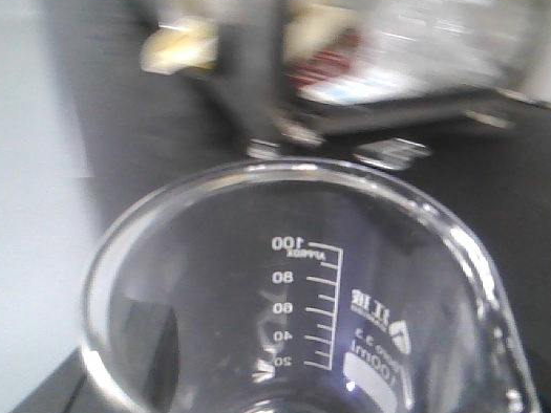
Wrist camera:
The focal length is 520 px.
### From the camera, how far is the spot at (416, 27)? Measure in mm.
658 millimeters.

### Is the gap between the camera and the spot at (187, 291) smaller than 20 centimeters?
Yes.

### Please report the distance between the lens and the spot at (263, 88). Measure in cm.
55.6 centimeters.

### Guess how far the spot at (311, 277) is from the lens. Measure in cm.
13.3 centimeters.

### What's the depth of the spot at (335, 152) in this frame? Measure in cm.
64.6 centimeters.

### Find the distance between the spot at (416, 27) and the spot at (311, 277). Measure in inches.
23.8 inches.

